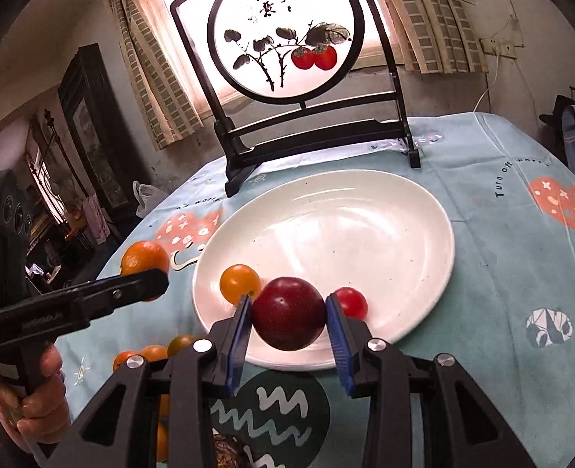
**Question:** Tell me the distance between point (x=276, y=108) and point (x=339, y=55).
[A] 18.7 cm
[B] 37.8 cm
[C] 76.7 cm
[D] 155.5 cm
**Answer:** [C]

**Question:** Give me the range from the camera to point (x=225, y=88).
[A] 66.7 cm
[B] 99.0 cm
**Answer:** [B]

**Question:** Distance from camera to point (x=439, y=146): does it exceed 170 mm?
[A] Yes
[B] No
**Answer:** [A]

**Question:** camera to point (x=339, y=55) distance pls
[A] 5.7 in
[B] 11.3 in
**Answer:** [B]

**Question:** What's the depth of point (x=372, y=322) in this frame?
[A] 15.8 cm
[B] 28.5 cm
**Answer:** [A]

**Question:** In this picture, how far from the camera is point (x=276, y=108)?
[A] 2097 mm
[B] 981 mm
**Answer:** [B]

